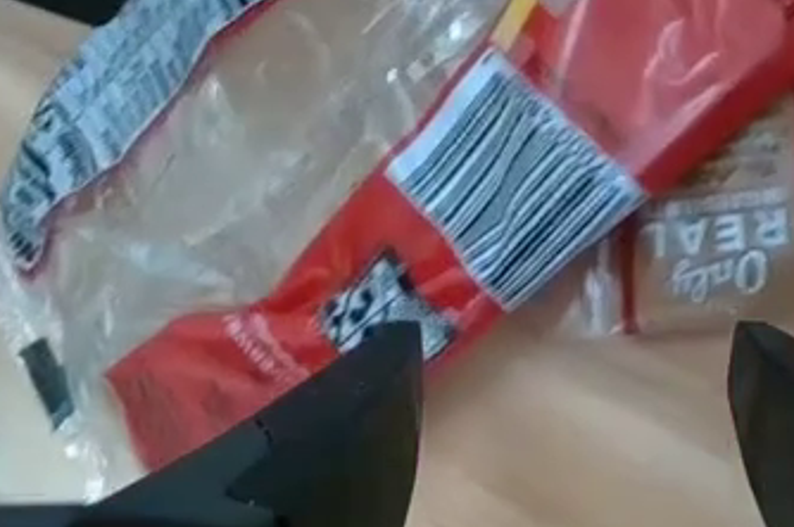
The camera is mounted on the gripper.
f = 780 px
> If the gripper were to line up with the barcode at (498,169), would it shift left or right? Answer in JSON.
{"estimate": "left"}
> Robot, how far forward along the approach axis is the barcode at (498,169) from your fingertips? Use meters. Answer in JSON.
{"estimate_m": 0.028}
